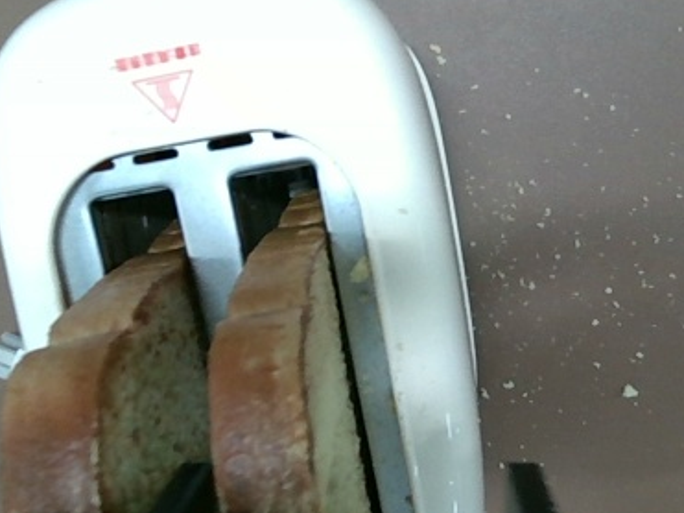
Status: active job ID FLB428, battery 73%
How much reach is still needed along the approach axis to get level with the toaster seen at (399, 143)? Give it in m. Just the number. -> 0.043
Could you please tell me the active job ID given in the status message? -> FLB428
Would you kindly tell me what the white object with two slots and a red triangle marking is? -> It is a toaster.
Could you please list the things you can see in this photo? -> Toaster, bread slices, crumbs, gripper tips
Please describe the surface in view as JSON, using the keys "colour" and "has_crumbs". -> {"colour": "greyish brown", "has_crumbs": true}
Is the closest approach of the TCP's axis to the toaster seen at (399, 143) within 0.04 m? Write 1 for yes and 0 for no. -> 0
